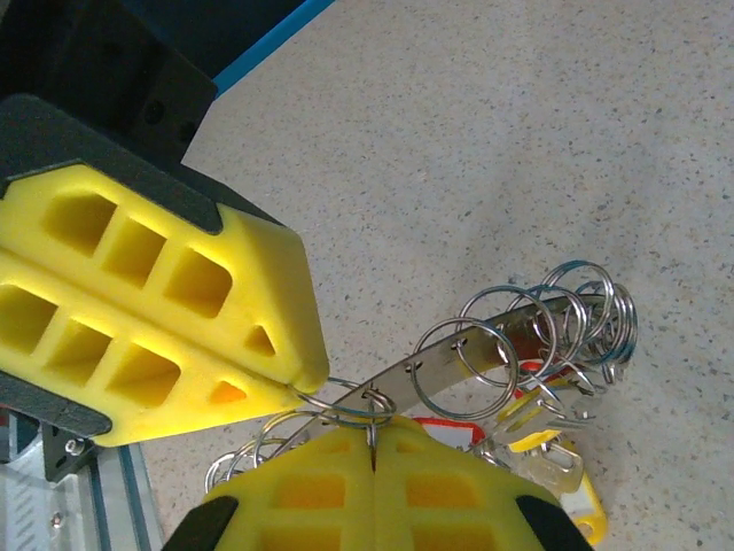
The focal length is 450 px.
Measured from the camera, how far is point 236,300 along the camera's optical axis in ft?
0.27

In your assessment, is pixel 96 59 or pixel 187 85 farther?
pixel 187 85

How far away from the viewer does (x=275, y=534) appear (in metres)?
0.06

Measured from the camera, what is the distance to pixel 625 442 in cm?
21.5

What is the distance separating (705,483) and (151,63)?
0.26 metres

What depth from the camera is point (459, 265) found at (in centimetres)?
30.1

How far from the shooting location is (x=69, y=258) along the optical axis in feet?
0.25

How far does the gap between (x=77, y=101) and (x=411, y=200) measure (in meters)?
0.27

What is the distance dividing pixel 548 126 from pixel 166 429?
0.33 meters

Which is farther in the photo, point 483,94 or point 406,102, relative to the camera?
point 406,102

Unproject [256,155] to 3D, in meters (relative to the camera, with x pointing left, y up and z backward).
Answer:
(0.116, 0.129, -0.464)

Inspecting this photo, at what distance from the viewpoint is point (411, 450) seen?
0.08m

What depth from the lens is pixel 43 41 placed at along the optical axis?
97 millimetres

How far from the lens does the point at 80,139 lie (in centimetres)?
7.5

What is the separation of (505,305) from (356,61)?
1.099 ft

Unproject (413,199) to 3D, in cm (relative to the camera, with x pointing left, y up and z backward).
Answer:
(-3.4, 6.2, -34.7)

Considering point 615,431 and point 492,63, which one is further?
point 492,63
